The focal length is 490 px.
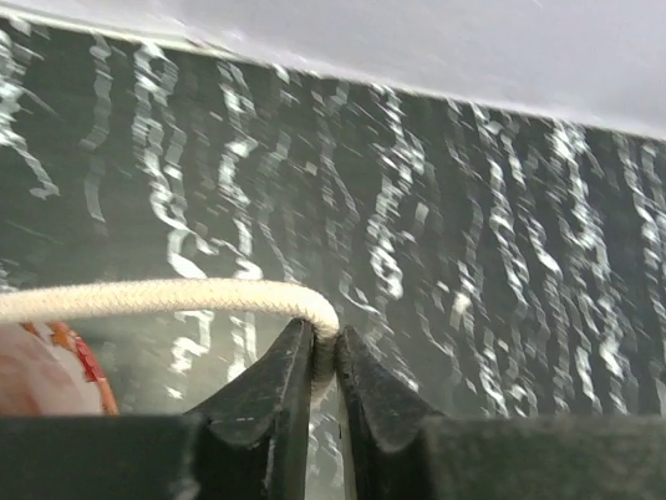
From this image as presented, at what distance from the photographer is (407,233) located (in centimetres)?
44.7

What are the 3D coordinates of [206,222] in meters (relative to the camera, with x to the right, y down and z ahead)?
(-0.093, -0.020, 0.357)

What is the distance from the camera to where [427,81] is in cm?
48.8

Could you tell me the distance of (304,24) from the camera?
396 millimetres

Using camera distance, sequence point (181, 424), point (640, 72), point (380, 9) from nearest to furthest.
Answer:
point (181, 424), point (380, 9), point (640, 72)

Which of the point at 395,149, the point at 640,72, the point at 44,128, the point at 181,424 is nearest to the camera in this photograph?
the point at 181,424

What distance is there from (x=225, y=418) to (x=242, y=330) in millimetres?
283

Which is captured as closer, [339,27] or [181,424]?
[181,424]

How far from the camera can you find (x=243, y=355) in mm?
349

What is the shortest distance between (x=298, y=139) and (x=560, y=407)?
0.376 m

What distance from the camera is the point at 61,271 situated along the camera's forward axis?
0.999ft

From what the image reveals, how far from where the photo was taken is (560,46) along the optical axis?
0.468m

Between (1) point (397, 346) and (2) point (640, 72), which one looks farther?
(2) point (640, 72)

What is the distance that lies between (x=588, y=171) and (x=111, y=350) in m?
0.571

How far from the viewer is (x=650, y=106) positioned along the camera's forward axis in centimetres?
61.4

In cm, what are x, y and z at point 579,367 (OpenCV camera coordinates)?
(26.7, 12.8, 52.2)

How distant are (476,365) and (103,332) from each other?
1.051ft

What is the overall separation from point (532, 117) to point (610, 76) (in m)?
0.087

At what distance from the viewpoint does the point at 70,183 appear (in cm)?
31.9

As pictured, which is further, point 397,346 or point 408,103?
point 408,103

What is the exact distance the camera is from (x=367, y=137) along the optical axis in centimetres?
44.9

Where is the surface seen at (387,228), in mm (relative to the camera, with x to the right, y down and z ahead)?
(49, -19, 437)

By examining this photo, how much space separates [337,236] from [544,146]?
12.36 inches
